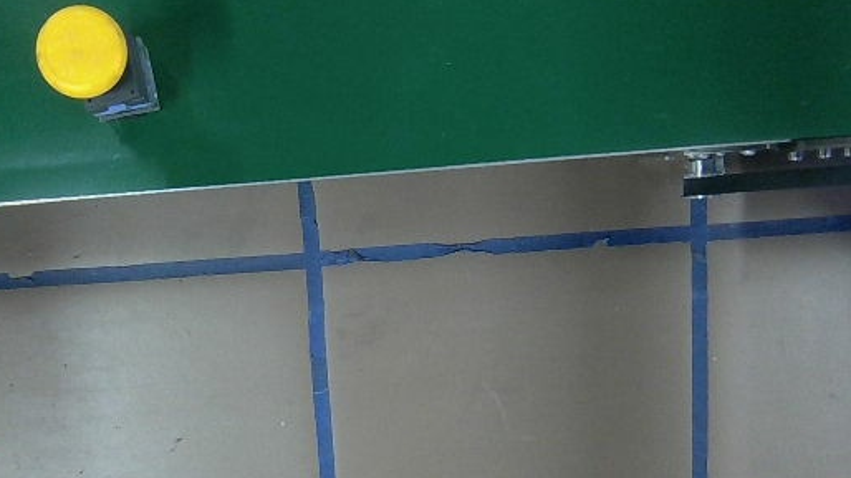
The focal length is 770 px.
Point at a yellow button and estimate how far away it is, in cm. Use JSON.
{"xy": [81, 45], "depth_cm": 34.9}
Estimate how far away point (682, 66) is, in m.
0.391
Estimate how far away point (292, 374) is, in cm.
48.8
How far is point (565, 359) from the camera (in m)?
0.484
